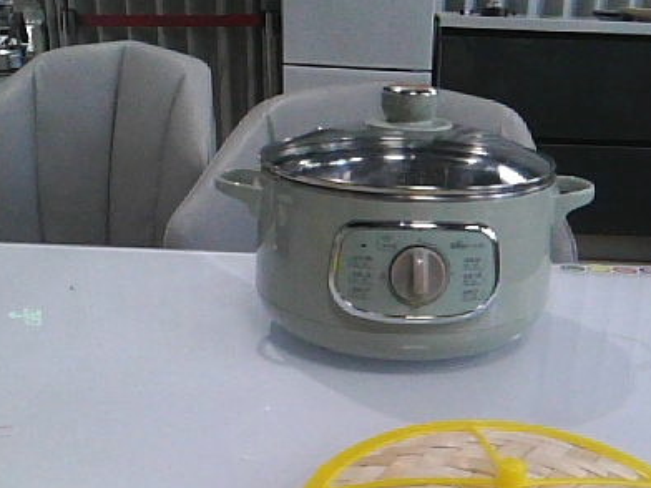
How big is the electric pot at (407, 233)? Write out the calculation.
Real span ≈ 25.2 cm
Opposite edges: (262, 151), (537, 315)
Apparent span = sqrt((537 - 262)^2 + (315 - 151)^2) = 320 px
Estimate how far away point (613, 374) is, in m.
0.639
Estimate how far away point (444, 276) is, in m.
0.572
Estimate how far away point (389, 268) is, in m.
0.569
